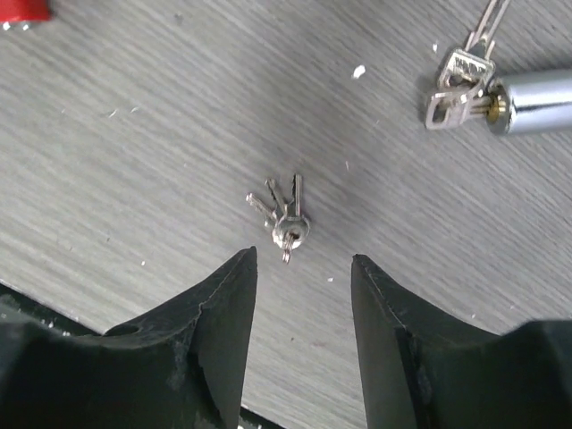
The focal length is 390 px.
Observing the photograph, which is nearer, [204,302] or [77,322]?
[204,302]

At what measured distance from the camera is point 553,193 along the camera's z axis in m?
0.160

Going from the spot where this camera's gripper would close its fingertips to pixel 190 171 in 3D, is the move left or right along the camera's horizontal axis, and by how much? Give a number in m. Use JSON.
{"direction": "left", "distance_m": 0.047}

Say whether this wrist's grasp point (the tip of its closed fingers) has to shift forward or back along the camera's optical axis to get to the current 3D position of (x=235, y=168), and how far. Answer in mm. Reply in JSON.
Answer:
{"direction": "forward", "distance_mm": 20}

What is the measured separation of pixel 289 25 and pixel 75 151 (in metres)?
0.106

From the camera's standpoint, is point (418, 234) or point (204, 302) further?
point (418, 234)

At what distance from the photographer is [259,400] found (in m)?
0.233

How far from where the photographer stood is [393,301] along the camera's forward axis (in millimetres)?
92

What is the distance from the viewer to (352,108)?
15.3 cm

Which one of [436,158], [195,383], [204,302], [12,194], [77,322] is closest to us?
[195,383]

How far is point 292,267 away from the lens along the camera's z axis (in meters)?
0.189

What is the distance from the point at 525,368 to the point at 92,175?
0.598 ft

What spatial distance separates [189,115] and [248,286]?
7.6cm

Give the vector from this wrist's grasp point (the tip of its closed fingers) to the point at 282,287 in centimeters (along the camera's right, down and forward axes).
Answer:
(-0.7, 1.9, 4.5)

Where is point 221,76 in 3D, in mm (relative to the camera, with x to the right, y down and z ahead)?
(-25, -54, 153)

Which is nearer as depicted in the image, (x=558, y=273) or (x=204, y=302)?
(x=204, y=302)

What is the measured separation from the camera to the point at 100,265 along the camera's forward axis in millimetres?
199

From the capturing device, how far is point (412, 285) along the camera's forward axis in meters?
0.187

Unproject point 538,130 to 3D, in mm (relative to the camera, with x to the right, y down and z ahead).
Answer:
(90, -30, 132)

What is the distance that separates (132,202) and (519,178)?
6.77 inches

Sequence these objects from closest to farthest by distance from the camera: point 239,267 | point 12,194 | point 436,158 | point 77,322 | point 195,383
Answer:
1. point 195,383
2. point 239,267
3. point 436,158
4. point 12,194
5. point 77,322

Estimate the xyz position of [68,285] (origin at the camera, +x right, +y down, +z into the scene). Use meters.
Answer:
(-0.113, 0.037, 0.207)

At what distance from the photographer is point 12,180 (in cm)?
18.2

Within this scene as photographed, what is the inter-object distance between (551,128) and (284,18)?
10.4 cm

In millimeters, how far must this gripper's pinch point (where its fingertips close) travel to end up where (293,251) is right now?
36

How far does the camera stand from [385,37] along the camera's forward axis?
14.1cm

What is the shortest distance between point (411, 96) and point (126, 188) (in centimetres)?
12.9
